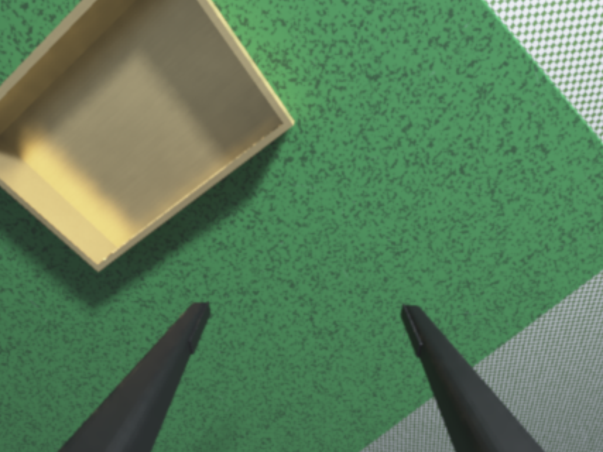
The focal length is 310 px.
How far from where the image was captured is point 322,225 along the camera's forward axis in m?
0.20

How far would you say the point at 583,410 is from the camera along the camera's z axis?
133.3 centimetres

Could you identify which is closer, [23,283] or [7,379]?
[23,283]

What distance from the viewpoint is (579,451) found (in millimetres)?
1444

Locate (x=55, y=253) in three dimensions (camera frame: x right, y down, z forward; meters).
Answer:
(-0.166, 0.019, 0.210)

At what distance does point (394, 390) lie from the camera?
0.26m

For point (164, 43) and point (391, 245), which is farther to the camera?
point (391, 245)

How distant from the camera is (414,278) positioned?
220 mm

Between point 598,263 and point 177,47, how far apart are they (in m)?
0.30

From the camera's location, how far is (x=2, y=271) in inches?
8.46

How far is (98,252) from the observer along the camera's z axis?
0.19 meters

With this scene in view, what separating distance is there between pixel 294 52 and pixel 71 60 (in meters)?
0.12

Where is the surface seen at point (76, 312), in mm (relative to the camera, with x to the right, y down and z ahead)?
(-166, 64, 229)

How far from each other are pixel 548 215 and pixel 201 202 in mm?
227

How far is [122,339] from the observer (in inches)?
9.41

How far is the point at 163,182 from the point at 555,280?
10.94 inches
